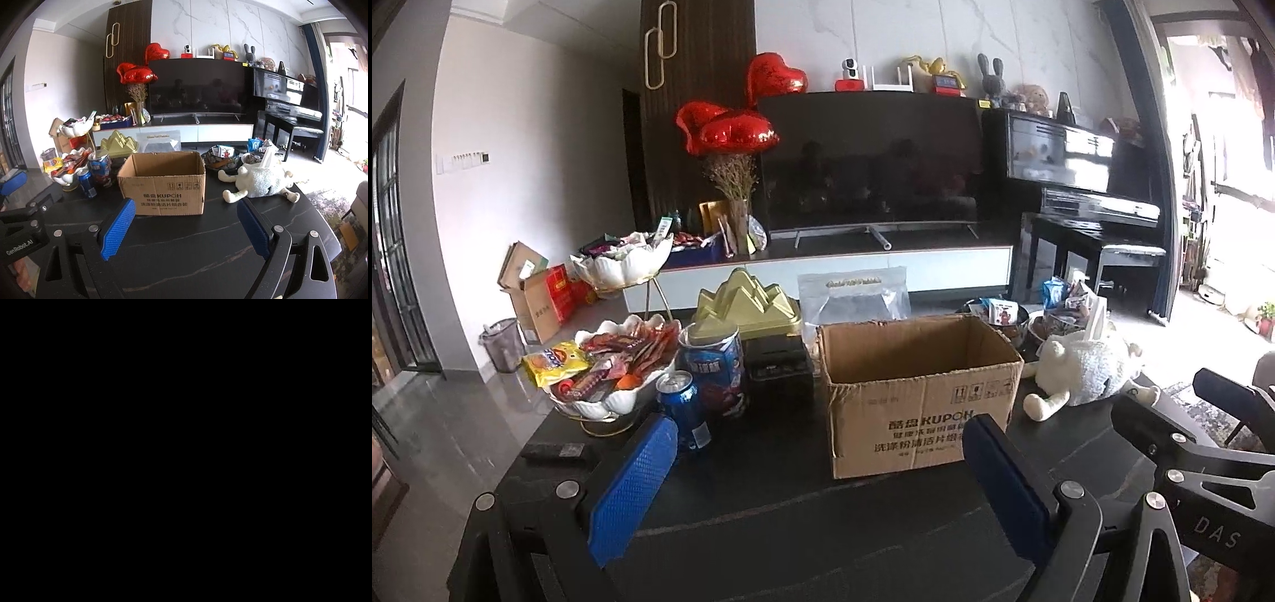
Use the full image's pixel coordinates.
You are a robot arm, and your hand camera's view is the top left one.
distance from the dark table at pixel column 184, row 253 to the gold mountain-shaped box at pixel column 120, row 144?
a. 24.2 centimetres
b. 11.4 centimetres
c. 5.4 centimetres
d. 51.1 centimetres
d
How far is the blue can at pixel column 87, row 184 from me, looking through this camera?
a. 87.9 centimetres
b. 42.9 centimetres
b
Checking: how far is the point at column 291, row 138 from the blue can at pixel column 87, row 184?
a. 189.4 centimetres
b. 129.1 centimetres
a
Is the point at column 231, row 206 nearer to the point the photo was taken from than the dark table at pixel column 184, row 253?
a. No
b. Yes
a
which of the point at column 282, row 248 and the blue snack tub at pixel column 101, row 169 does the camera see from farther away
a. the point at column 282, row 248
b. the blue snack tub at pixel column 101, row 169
b
